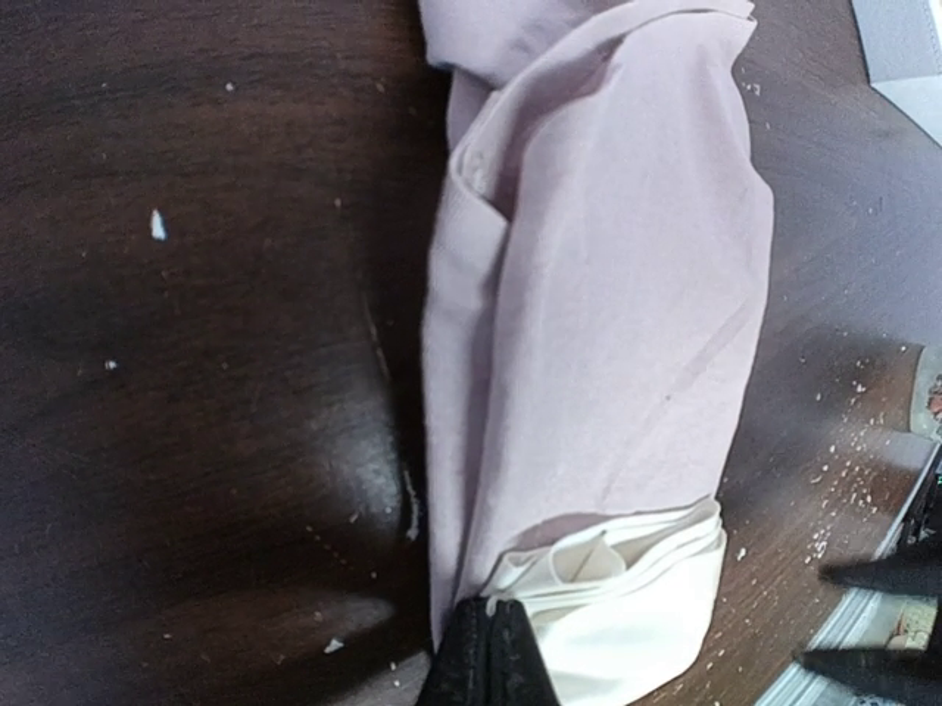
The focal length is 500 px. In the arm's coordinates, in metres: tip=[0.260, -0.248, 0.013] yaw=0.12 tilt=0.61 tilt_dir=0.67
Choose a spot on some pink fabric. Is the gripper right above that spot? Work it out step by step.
Pink fabric: pixel (604, 294)
Where the gripper would land: (473, 603)
Error right in the image ≈ 0.023 m
Error up in the image ≈ 0.065 m
Image right, in the arm's axes = (cos(yaw), sin(yaw)) = (cos(0.12), sin(0.12)) = (0.993, 0.120)
Image up, in the arm's axes = (-sin(yaw), cos(yaw)) = (-0.120, 0.993)
Move = error right × image right + error up × image up = 0.023 × (0.993, 0.120) + 0.065 × (-0.120, 0.993) = (0.015, 0.067) m
New position = tip + move = (0.260, -0.248) + (0.015, 0.067) = (0.275, -0.181) m
Length of the move = √(0.015² + 0.067²) = 0.069 m
Lined up (within 0.02 m)? 0.069 ≥ 0.02, so no
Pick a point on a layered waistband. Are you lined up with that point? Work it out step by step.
Layered waistband: pixel (648, 590)
Where the gripper would land: (473, 603)
Error right in the image ≈ 0.043 m
Error up in the image ≈ -0.007 m (measured in the arm's xy plane; from this camera angle, the point appears above the landing spot)
Image right, in the arm's axes = (cos(yaw), sin(yaw)) = (cos(0.12), sin(0.12)) = (0.993, 0.120)
Image up, in the arm's axes = (-sin(yaw), cos(yaw)) = (-0.120, 0.993)
Move = error right × image right + error up × image up = 0.043 × (0.993, 0.120) + (-0.007) × (-0.120, 0.993) = (0.044, -0.002) m
New position = tip + move = (0.260, -0.248) + (0.044, -0.002) = (0.304, -0.250) m
Length of the move = √(0.044² + (-0.002)²) = 0.044 m
Lined up (within 0.02 m)? 0.044 ≥ 0.02, so no
